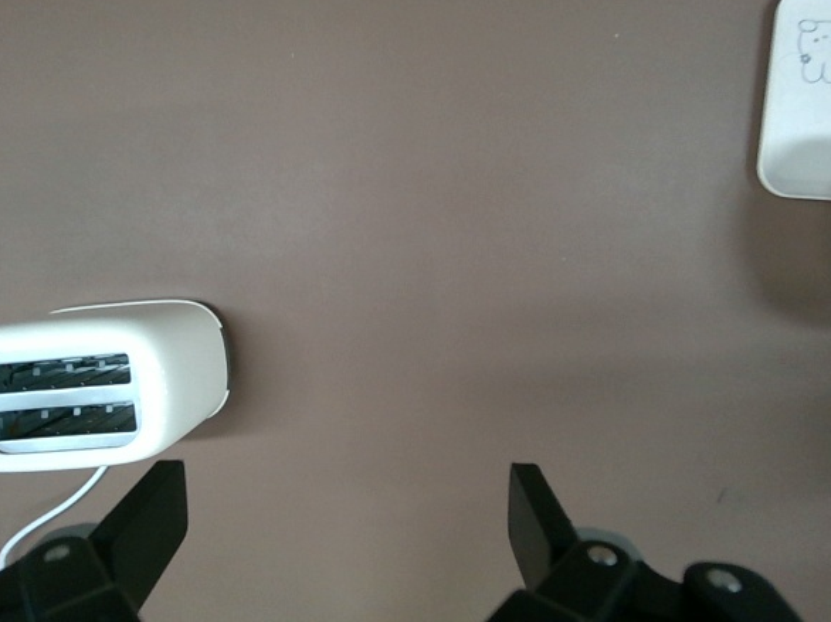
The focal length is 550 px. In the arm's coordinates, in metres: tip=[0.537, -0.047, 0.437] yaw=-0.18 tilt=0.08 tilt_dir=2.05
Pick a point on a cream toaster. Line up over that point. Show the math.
Cream toaster: pixel (73, 401)
Going straight down, the gripper lands at: (393, 335)
Error right in the image ≈ -0.286 m
Error up in the image ≈ -0.043 m
Image right, in the arm's axes = (cos(yaw), sin(yaw)) = (cos(-0.18), sin(-0.18)) = (0.984, -0.179)
Image up, in the arm's axes = (-sin(yaw), cos(yaw)) = (0.179, 0.984)
Move = error right × image right + error up × image up = -0.286 × (0.984, -0.179) + (-0.043) × (0.179, 0.984) = (-0.289, 0.009) m
New position = tip + move = (0.537, -0.047) + (-0.289, 0.009) = (0.248, -0.038) m
Distance to move = √((-0.289)² + 0.009²) = 0.289 m
Already lined up (within 0.02 m)? 0.289 ≥ 0.02, so no
